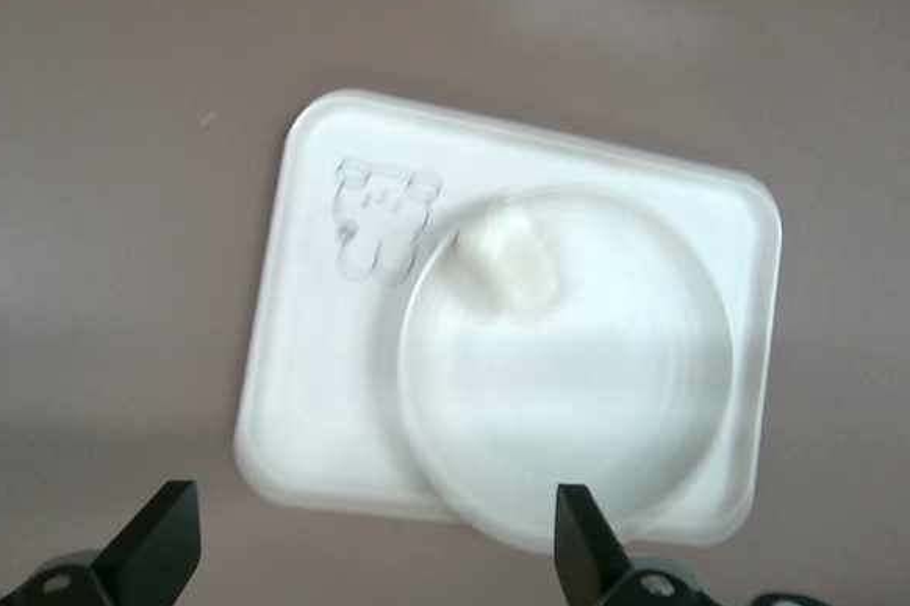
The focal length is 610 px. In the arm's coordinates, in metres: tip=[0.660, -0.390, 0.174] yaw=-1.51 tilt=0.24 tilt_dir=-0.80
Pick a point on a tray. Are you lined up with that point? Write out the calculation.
Tray: pixel (321, 378)
Where the gripper would land: (340, 426)
Gap right in the image ≈ -0.010 m
Gap up in the image ≈ 0.026 m
Image right, in the arm's axes = (cos(yaw), sin(yaw)) = (cos(-1.51), sin(-1.51)) = (0.061, -0.998)
Image up, in the arm's axes = (-sin(yaw), cos(yaw)) = (0.998, 0.061)
Move = gap right × image right + gap up × image up = -0.010 × (0.061, -0.998) + 0.026 × (0.998, 0.061) = (0.025, 0.012) m
Goal = tip + move = (0.660, -0.390) + (0.025, 0.012) = (0.685, -0.378) m
Length of the move = √(0.025² + 0.012²) = 0.028 m
Lined up (within 0.02 m)? 0.028 ≥ 0.02, so no
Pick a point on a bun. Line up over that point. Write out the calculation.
Bun: pixel (507, 258)
Where the gripper would land: (340, 426)
Gap right in the image ≈ 0.080 m
Gap up in the image ≈ 0.086 m
Image right, in the arm's axes = (cos(yaw), sin(yaw)) = (cos(-1.51), sin(-1.51)) = (0.061, -0.998)
Image up, in the arm's axes = (-sin(yaw), cos(yaw)) = (0.998, 0.061)
Move = gap right × image right + gap up × image up = 0.080 × (0.061, -0.998) + 0.086 × (0.998, 0.061) = (0.091, -0.075) m
Goal = tip + move = (0.660, -0.390) + (0.091, -0.075) = (0.751, -0.465) m
Length of the move = √(0.091² + (-0.075)²) = 0.118 m
Already lined up (within 0.02 m)? 0.118 ≥ 0.02, so no
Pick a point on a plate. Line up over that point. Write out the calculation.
Plate: pixel (583, 395)
Where the gripper would land: (340, 426)
Gap right in the image ≈ 0.143 m
Gap up in the image ≈ 0.010 m
Image right, in the arm's axes = (cos(yaw), sin(yaw)) = (cos(-1.51), sin(-1.51)) = (0.061, -0.998)
Image up, in the arm's axes = (-sin(yaw), cos(yaw)) = (0.998, 0.061)
Move = gap right × image right + gap up × image up = 0.143 × (0.061, -0.998) + 0.010 × (0.998, 0.061) = (0.019, -0.142) m
Goal = tip + move = (0.660, -0.390) + (0.019, -0.142) = (0.679, -0.532) m
Length of the move = √(0.019² + (-0.142)²) = 0.143 m
Already lined up (within 0.02 m)? 0.143 ≥ 0.02, so no
